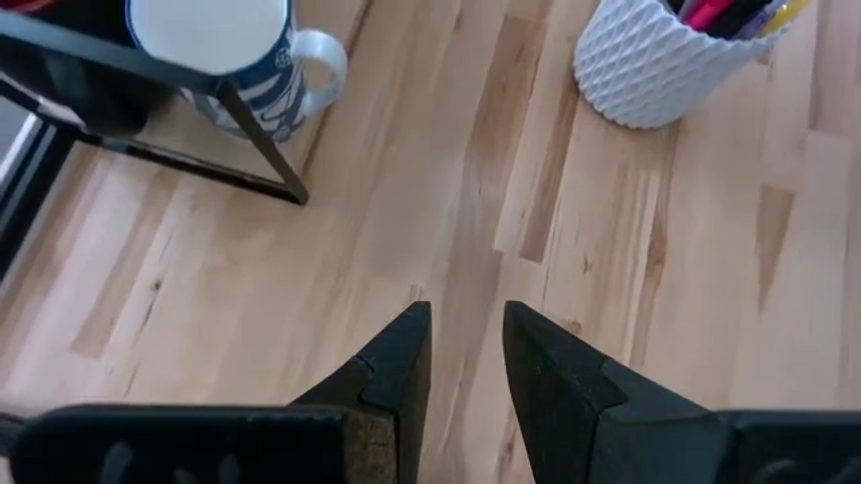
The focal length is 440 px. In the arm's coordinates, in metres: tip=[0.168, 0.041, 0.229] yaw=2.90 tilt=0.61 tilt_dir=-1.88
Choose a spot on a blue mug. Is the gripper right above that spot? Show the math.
Blue mug: at (234, 39)
Spot straight below the gripper: (434, 348)
Gap right in the picture ≈ -0.111 m
Gap up in the picture ≈ 0.155 m
Picture right, in the arm's axes = (cos(yaw), sin(yaw)) = (cos(2.90), sin(2.90)) = (-0.971, 0.239)
Picture up, in the arm's axes = (-sin(yaw), cos(yaw)) = (-0.239, -0.971)
Move = gap right × picture right + gap up × picture up = -0.111 × (-0.971, 0.239) + 0.155 × (-0.239, -0.971) = (0.071, -0.177) m
Goal = tip + move = (0.168, 0.041) + (0.071, -0.177) = (0.239, -0.136) m
Distance to move = √(0.071² + (-0.177)²) = 0.191 m
Lined up (within 0.02 m)? 0.191 ≥ 0.02, so no
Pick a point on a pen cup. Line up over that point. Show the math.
Pen cup: at (653, 66)
Spot straight below the gripper: (434, 348)
Gap right in the picture ≈ 0.160 m
Gap up in the picture ≈ 0.199 m
Picture right, in the arm's axes = (cos(yaw), sin(yaw)) = (cos(2.90), sin(2.90)) = (-0.971, 0.239)
Picture up, in the arm's axes = (-sin(yaw), cos(yaw)) = (-0.239, -0.971)
Move = gap right × picture right + gap up × picture up = 0.160 × (-0.971, 0.239) + 0.199 × (-0.239, -0.971) = (-0.203, -0.155) m
Goal = tip + move = (0.168, 0.041) + (-0.203, -0.155) = (-0.035, -0.114) m
Distance to move = √((-0.203)² + (-0.155)²) = 0.255 m
Lined up before the move (within 0.02 m)? 0.255 ≥ 0.02, so no
